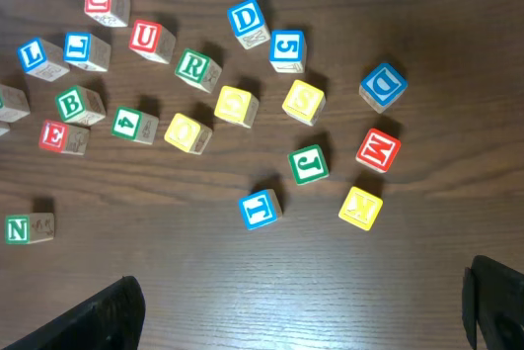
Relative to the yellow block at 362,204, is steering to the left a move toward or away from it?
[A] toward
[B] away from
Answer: [B]
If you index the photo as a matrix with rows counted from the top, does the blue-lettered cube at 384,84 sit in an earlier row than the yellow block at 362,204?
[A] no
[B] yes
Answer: [B]
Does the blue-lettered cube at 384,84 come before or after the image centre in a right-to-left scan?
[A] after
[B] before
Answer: [B]
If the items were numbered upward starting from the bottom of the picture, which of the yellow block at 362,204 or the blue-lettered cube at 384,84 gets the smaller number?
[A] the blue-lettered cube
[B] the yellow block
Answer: [B]
